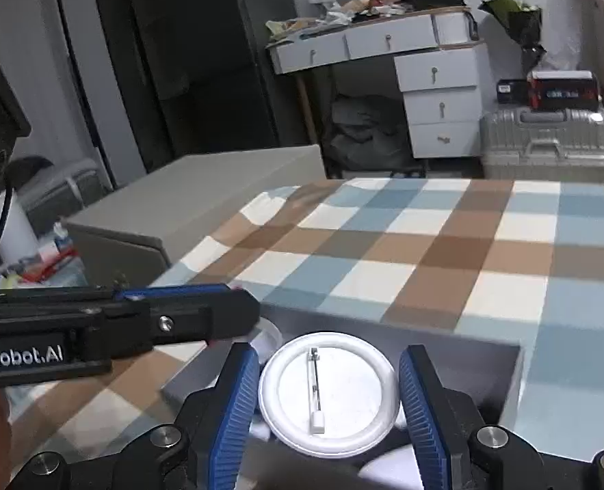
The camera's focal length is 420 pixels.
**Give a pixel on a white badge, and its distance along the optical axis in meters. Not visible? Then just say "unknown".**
x=330, y=397, 0.12 metres

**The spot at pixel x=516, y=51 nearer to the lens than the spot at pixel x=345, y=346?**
No.

